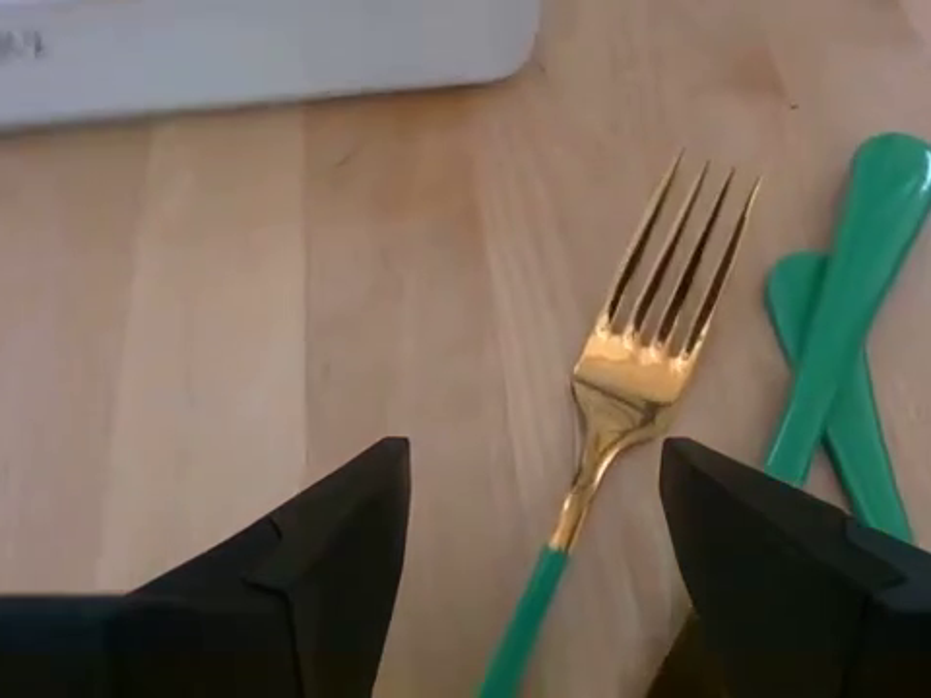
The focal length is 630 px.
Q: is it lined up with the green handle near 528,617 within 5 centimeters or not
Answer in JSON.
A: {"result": true}
